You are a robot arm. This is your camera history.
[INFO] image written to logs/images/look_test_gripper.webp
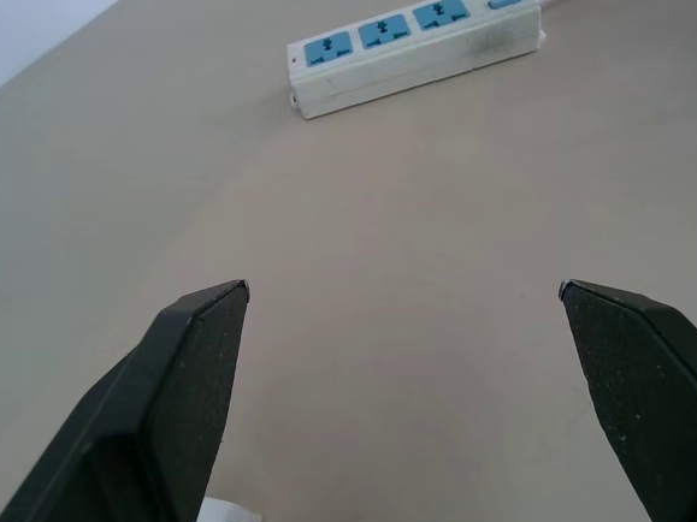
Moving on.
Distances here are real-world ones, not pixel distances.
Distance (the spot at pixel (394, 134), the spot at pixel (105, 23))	0.468 m
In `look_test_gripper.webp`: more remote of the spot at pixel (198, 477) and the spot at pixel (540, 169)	the spot at pixel (540, 169)
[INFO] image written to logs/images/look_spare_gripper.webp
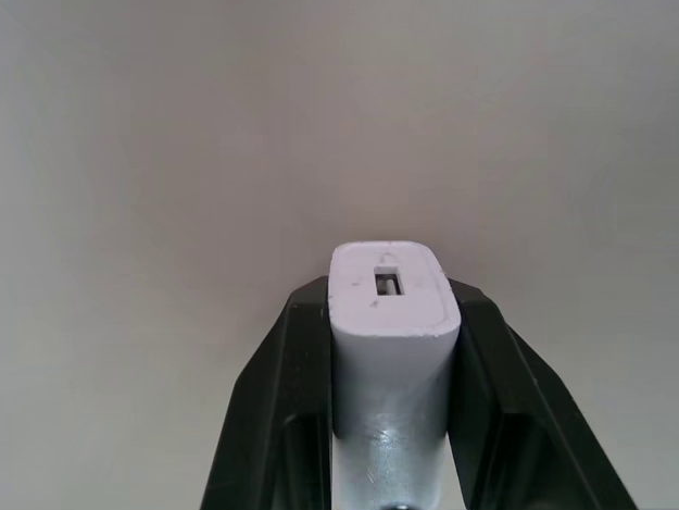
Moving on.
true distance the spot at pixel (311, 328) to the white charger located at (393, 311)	0.014 m
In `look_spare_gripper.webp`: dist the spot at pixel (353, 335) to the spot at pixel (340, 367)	0.007 m
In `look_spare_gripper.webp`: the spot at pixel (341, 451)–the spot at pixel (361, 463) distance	0.004 m
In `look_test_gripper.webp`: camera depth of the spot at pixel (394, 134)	0.309 m
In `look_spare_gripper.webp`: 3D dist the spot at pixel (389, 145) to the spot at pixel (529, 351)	0.053 m
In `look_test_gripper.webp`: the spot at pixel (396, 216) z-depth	0.264 m
